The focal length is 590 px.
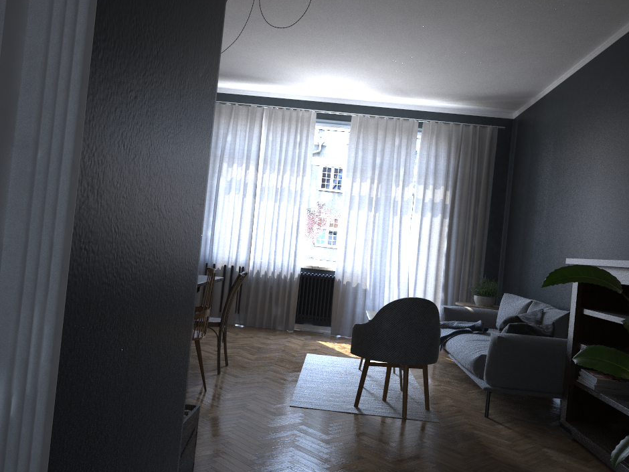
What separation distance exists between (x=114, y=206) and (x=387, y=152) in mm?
6391

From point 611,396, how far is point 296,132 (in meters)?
4.95

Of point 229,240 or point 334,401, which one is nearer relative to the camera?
point 334,401

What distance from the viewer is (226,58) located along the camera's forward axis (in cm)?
640

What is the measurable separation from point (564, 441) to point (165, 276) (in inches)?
123

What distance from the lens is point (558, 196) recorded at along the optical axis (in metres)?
5.66

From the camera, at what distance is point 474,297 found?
21.5 ft

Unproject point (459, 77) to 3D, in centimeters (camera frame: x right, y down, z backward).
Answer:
(153, -167, -624)

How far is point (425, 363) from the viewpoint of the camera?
13.1ft

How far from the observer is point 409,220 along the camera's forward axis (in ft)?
24.2

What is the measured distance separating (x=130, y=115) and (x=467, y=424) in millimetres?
3370

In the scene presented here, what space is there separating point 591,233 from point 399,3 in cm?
240

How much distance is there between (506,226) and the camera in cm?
739

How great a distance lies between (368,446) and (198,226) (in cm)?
191

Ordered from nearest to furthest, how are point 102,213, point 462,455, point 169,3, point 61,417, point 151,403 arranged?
point 61,417
point 102,213
point 169,3
point 151,403
point 462,455

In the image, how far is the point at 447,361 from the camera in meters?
6.34

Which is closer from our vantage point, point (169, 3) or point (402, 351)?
point (169, 3)

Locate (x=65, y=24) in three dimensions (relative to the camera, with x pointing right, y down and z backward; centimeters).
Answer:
(-37, -32, -89)

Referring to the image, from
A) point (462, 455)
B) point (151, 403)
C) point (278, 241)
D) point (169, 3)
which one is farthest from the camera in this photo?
point (278, 241)

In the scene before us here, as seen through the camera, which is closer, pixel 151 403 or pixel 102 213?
pixel 102 213

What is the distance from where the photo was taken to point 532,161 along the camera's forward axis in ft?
21.5

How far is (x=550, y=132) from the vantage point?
239 inches

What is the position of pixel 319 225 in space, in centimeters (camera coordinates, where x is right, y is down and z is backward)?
(6, -13, -758)
